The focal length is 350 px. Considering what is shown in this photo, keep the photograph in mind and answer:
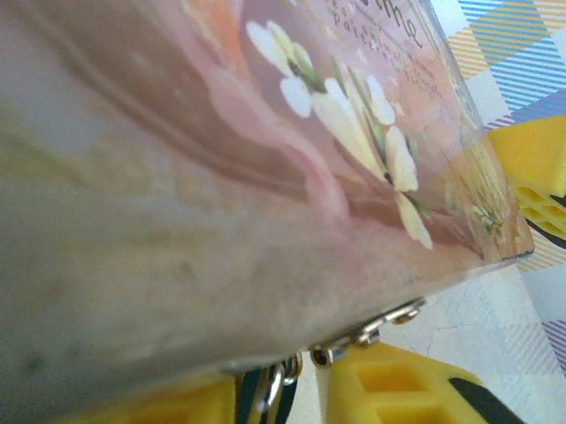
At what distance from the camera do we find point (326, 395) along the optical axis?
0.072m

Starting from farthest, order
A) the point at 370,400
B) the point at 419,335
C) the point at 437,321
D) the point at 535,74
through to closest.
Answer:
the point at 535,74 → the point at 437,321 → the point at 419,335 → the point at 370,400

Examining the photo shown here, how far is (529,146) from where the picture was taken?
0.456 feet

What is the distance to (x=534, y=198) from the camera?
0.139m

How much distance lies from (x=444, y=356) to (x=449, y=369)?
20.6cm

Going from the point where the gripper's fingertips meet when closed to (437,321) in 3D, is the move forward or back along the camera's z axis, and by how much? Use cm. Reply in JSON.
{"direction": "forward", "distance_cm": 16.0}

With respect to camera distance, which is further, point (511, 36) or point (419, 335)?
point (511, 36)

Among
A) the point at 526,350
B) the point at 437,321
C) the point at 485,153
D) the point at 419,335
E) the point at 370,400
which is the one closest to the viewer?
the point at 370,400

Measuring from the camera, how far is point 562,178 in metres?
0.129

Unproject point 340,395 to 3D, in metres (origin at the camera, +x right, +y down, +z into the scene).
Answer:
(0.011, 0.032, 0.060)

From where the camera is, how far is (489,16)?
1.954ft

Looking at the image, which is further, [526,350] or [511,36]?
[511,36]

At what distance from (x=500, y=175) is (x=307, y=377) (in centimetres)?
11.1

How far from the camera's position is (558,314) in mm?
573

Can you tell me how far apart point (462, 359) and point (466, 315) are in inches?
2.04

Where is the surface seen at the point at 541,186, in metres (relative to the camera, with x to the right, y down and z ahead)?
(0.102, -0.010, 0.133)

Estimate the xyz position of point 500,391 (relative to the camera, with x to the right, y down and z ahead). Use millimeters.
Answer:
(195, 156, 300)

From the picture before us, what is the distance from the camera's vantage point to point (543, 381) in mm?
417

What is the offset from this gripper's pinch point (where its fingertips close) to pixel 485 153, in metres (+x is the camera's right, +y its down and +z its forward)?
(0.076, -0.057, 0.034)

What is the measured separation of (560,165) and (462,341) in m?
0.194

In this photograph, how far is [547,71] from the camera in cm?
55.4

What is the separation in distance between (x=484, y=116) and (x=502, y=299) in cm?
35.8

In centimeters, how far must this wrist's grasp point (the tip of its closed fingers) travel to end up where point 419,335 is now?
16.7

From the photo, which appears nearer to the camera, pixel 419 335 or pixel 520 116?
pixel 419 335

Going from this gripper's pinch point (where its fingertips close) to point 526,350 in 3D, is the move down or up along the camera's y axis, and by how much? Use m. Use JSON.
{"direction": "down", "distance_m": 0.130}

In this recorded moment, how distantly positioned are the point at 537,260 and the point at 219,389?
27.33 inches

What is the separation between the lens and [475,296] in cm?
33.9
